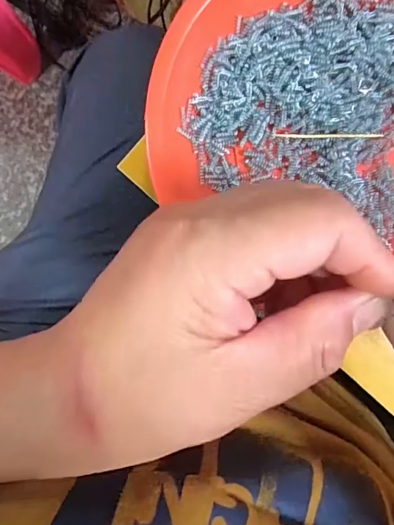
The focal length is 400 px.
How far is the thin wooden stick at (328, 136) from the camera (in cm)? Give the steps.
Opposite edges: (273, 136), (383, 136)
True size ≈ 6.0 cm
Apparent size = 383 − 273 = 110 px
Depth = focal length × true size / apparent size = 400 × 6.0 / 110 = 21.8 cm
